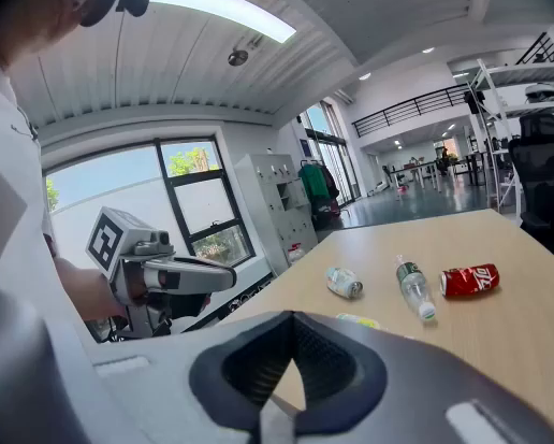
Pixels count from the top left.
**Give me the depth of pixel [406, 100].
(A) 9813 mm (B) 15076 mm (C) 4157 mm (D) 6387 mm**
C

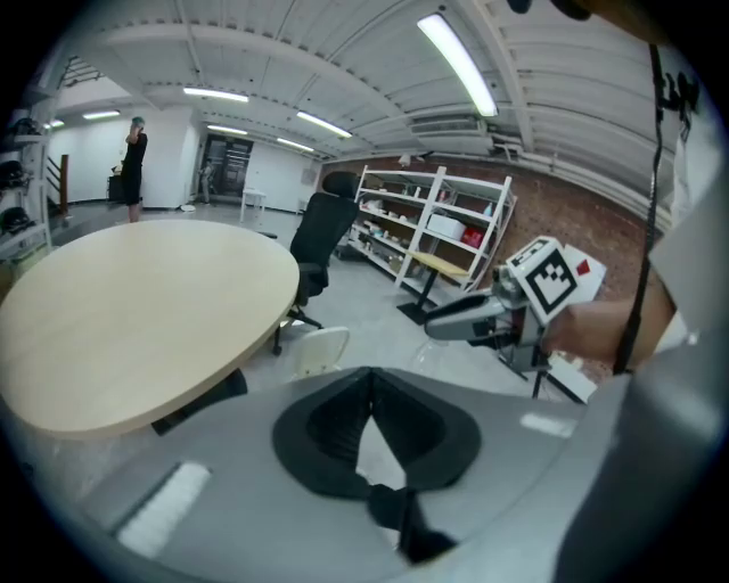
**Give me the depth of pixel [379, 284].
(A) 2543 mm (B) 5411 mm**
A

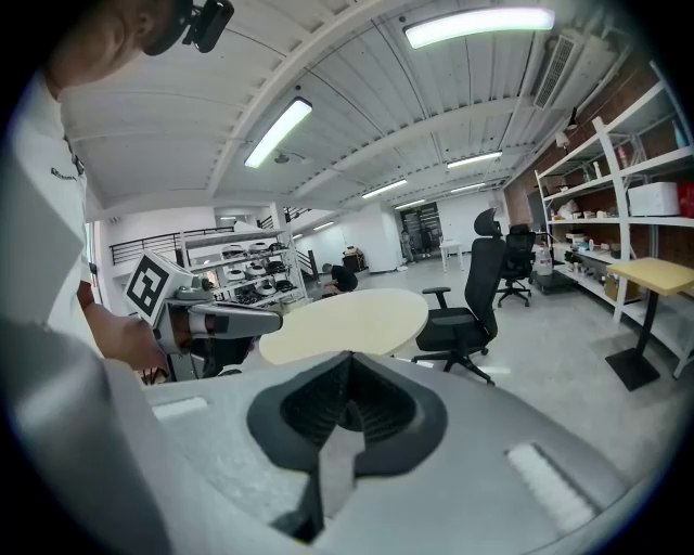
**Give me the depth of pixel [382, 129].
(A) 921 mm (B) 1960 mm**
B

